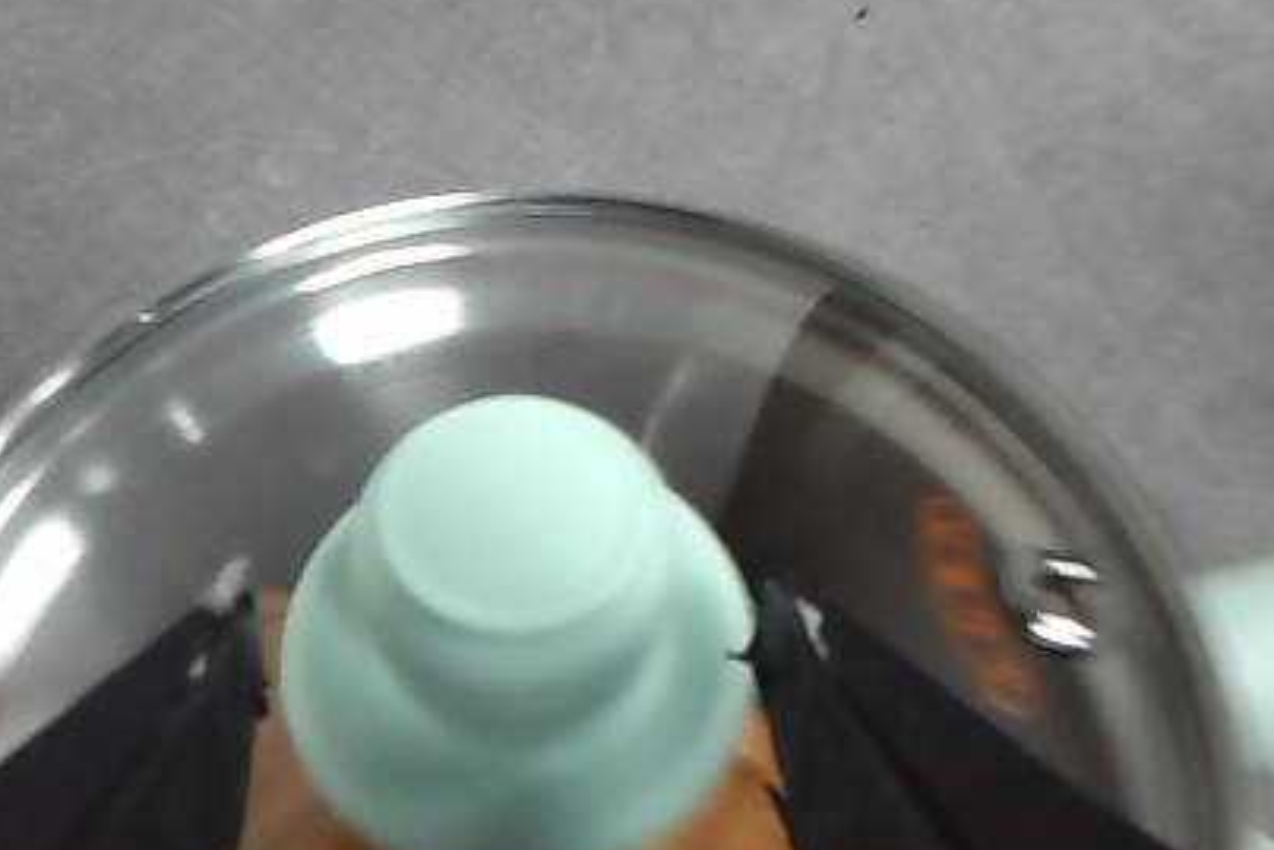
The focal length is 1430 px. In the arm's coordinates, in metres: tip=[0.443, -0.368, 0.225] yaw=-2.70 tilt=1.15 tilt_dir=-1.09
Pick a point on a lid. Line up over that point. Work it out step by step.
Lid: pixel (864, 456)
Where the gripper would land: (532, 670)
Error right in the picture ≈ 0.045 m
Error up in the picture ≈ 0.064 m
Picture right, in the arm's axes = (cos(yaw), sin(yaw)) = (cos(-2.70), sin(-2.70)) = (-0.904, -0.427)
Picture up, in the arm's axes = (-sin(yaw), cos(yaw)) = (0.427, -0.904)
Move = error right * picture right + error up * picture up = 0.045 * (-0.904, -0.427) + 0.064 * (0.427, -0.904) = (-0.013, -0.077) m
New position = tip + move = (0.443, -0.368) + (-0.013, -0.077) = (0.430, -0.445) m
Length of the move = sqrt((-0.013)^2 + (-0.077)^2) = 0.078 m
Lined up before the move (within 0.02 m)? 0.078 >= 0.02, so no
